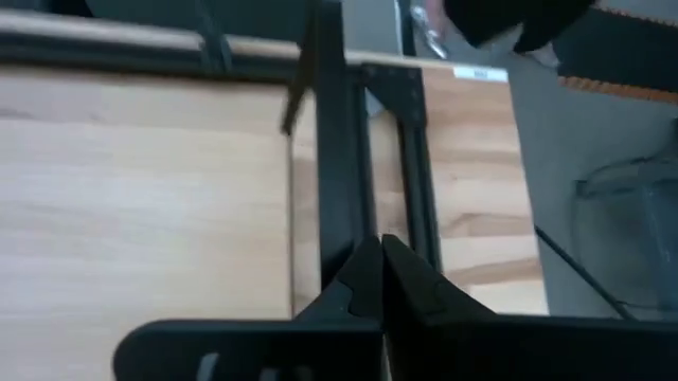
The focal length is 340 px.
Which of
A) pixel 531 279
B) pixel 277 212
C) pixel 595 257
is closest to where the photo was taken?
pixel 277 212

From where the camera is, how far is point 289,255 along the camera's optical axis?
0.831 ft

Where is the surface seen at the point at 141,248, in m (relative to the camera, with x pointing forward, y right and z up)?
(0.224, -0.133, -0.036)

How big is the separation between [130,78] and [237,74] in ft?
0.28

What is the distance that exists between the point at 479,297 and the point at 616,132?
166.6 cm

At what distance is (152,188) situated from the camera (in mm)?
237

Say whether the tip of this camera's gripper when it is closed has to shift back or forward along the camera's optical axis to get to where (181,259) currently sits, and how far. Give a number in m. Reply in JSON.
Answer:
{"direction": "forward", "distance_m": 0.120}

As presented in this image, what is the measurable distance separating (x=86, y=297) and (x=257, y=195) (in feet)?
0.40

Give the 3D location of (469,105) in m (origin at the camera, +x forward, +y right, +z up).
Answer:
(0.379, 0.137, 0.096)

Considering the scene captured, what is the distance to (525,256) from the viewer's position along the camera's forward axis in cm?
35.3

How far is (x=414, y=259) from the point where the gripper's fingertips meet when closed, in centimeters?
2.4

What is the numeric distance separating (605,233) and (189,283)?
1.62 meters

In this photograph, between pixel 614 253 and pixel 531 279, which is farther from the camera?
pixel 614 253

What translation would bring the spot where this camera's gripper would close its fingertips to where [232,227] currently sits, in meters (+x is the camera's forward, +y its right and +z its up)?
(0.135, -0.090, -0.006)

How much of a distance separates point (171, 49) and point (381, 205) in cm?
22.6

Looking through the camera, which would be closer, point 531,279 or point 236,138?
point 236,138

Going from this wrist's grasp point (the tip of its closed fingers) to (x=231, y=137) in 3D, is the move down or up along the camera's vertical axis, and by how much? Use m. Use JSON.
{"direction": "up", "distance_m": 0.063}

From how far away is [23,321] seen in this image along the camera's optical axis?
7.76 inches

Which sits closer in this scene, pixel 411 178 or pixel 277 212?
pixel 277 212

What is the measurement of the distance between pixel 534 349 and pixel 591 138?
180.7 cm

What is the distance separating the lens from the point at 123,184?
0.23 meters

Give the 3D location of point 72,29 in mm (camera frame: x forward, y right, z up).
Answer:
(274, -219, 131)

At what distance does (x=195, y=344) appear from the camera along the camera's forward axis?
0.04m

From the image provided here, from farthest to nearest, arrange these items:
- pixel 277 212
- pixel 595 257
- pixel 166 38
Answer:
pixel 595 257 > pixel 166 38 > pixel 277 212

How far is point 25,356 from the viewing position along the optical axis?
0.635ft

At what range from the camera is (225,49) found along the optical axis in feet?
0.94

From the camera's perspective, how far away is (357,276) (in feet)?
0.25
